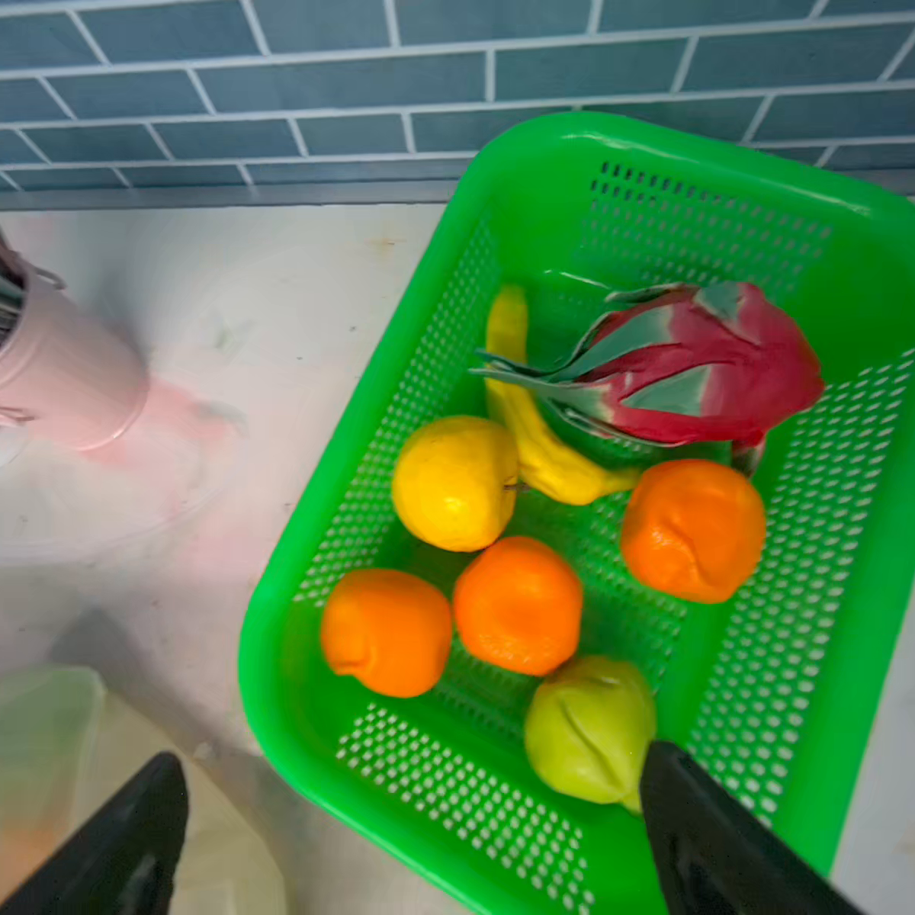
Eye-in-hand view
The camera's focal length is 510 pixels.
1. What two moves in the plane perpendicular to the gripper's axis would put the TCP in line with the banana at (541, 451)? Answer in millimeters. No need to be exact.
right: 87 / down: 41
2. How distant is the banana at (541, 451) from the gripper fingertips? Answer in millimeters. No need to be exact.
247
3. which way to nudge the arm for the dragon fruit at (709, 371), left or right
right
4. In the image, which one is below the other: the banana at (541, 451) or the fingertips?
the fingertips
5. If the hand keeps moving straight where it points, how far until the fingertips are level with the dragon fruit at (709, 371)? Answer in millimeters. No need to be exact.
200
